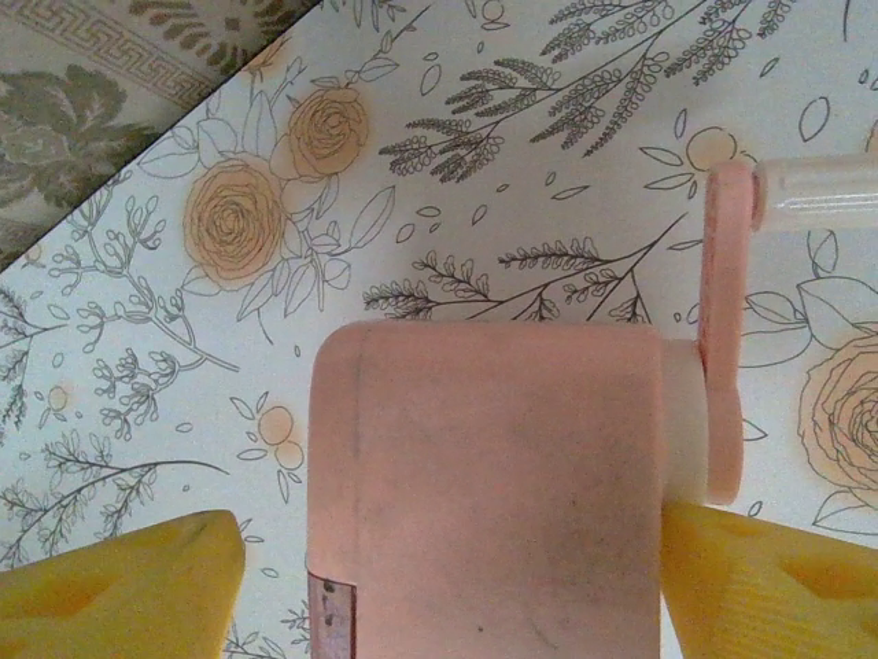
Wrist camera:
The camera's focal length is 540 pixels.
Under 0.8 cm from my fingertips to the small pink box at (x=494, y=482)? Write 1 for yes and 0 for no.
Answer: 0
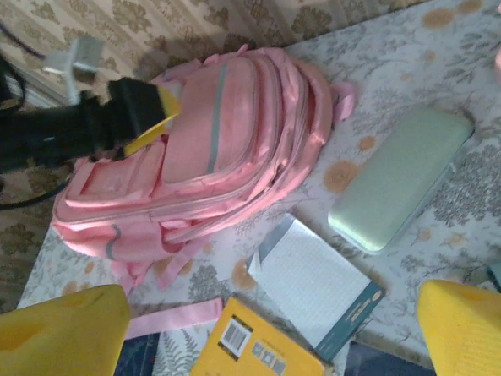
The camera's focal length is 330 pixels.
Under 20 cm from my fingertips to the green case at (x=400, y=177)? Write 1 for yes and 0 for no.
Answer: 0
